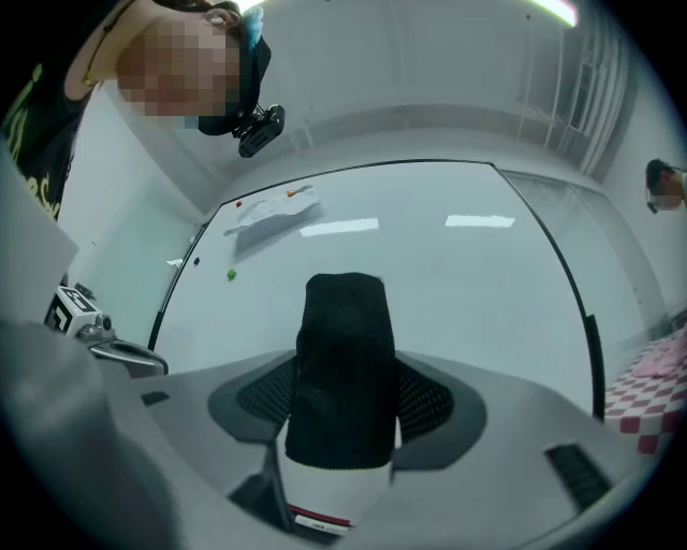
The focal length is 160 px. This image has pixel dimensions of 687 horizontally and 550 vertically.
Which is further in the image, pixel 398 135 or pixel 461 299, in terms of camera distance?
pixel 398 135

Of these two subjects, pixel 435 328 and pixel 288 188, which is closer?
pixel 435 328

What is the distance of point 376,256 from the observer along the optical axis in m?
0.298

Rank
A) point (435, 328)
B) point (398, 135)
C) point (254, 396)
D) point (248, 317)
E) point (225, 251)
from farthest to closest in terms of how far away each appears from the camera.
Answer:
point (398, 135), point (225, 251), point (248, 317), point (435, 328), point (254, 396)

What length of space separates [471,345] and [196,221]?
2465mm

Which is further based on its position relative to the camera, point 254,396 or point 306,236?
point 306,236

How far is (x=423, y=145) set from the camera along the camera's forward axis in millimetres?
1346

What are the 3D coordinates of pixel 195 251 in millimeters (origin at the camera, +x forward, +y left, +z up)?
(499, 558, 77)

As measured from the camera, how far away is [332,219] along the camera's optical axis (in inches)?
14.76

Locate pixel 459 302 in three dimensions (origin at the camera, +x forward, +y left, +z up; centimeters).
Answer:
(22.1, -18.7, -4.8)

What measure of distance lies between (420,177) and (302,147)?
2005mm

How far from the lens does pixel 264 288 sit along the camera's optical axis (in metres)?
0.319

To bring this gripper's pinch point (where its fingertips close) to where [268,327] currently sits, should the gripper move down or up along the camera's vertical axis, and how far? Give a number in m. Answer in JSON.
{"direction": "down", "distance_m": 0.047}

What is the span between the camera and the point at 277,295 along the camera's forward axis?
0.302m

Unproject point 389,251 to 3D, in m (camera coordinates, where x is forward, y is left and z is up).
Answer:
(0.296, -0.089, 0.038)

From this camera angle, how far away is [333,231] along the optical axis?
354 millimetres

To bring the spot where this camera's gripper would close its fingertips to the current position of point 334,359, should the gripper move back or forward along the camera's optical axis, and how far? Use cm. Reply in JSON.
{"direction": "back", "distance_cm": 3.3}

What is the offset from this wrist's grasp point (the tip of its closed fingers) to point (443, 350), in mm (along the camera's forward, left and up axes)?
(88, -152, -58)

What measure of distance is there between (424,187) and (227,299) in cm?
56.3

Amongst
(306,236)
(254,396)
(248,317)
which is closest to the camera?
(254,396)

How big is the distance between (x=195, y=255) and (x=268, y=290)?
445 millimetres

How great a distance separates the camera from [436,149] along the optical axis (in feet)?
4.166

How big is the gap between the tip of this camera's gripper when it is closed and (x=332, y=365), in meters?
0.036

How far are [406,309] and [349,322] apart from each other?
0.185m

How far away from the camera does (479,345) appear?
0.183 metres

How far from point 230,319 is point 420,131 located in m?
2.587

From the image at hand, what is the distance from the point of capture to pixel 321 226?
0.372m
